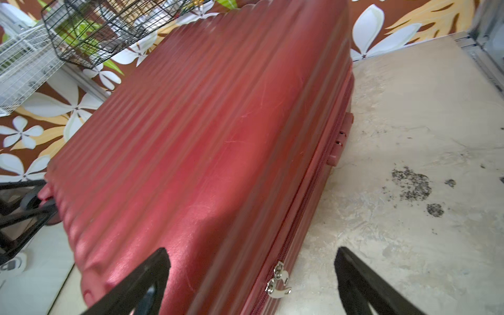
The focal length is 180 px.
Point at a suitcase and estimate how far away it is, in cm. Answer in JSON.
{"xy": [193, 168], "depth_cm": 13.9}
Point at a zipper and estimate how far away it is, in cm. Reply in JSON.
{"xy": [335, 131], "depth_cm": 25.3}
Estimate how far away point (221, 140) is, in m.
0.14
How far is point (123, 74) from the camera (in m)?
0.68
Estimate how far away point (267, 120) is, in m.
0.14
